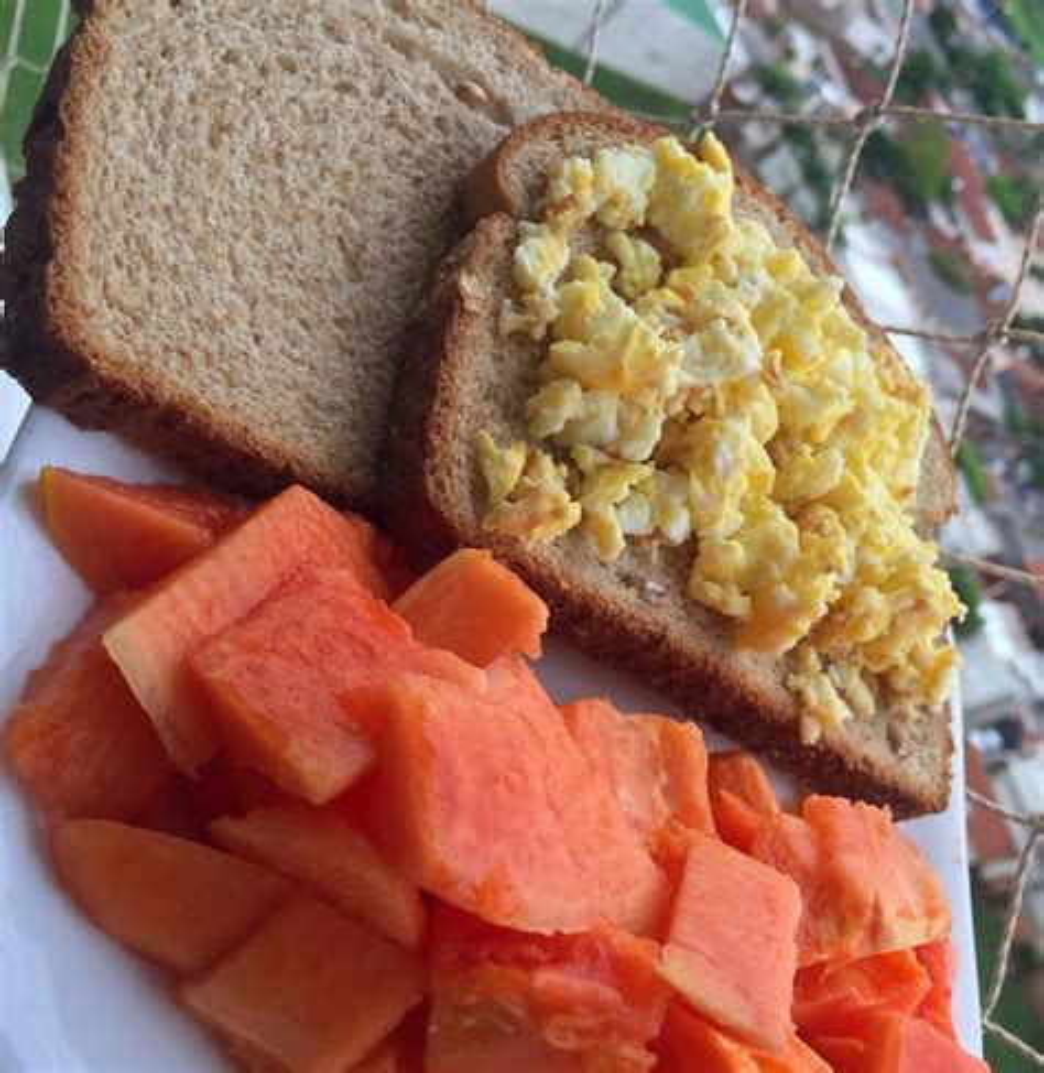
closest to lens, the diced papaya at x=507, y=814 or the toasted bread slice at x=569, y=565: diced papaya
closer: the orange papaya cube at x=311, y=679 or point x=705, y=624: orange papaya cube at x=311, y=679
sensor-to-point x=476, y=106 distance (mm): 397
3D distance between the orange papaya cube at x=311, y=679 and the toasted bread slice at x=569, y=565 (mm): 74
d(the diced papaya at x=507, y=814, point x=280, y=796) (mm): 32
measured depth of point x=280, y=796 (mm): 293
